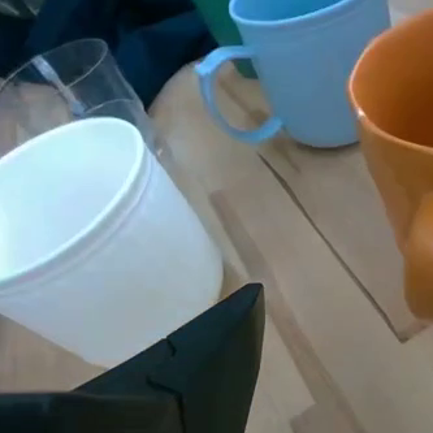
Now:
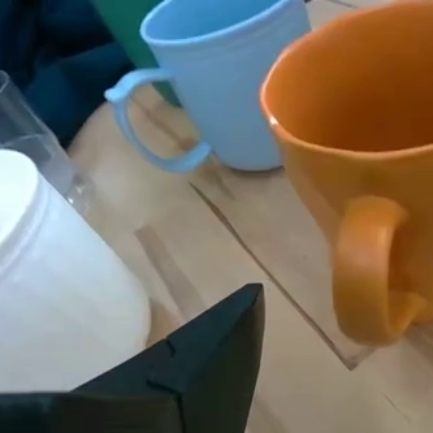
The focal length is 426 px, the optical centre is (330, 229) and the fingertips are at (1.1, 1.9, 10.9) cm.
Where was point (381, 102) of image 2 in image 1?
out of view
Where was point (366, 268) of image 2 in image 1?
out of view
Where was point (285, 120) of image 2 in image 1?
[370, 111]
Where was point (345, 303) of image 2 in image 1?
[415, 286]
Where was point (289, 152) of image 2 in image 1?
[372, 143]
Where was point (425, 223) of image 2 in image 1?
out of view
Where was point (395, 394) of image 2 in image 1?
out of view
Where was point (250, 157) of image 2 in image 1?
[322, 137]
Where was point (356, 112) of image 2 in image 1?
out of view
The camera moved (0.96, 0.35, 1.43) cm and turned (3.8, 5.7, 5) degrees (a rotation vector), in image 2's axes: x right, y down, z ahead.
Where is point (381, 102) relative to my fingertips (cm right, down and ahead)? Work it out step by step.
Same point in image 1: out of view, so can't triangulate
Estimated depth ~ 17.2 cm
Right of the camera = (x - centre x) * depth / focal length = (381 - 330) * 17.2 / 426 = 2.1 cm
Down from the camera = (y - centre y) * depth / focal length = (102 - 229) * 17.2 / 426 = -5.1 cm
From the fingertips = (right, down, depth) - fingertips = (2.1, -5.1, 17.2) - (1.1, 1.9, 10.9) = (1.0, -7.0, 6.3) cm
Between the fingers? no
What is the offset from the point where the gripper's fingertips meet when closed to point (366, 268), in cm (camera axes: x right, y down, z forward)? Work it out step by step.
Same point in image 1: out of view, so can't triangulate
Estimated depth ~ 10.0 cm
Right of the camera = (x - centre x) * depth / focal length = (366 - 330) * 10.0 / 426 = 0.8 cm
Down from the camera = (y - centre y) * depth / focal length = (268 - 229) * 10.0 / 426 = 0.9 cm
From the fingertips = (right, down, depth) - fingertips = (0.8, 0.9, 10.0) - (1.1, 1.9, 10.9) = (-0.3, -1.0, -0.9) cm
Between the fingers? maybe
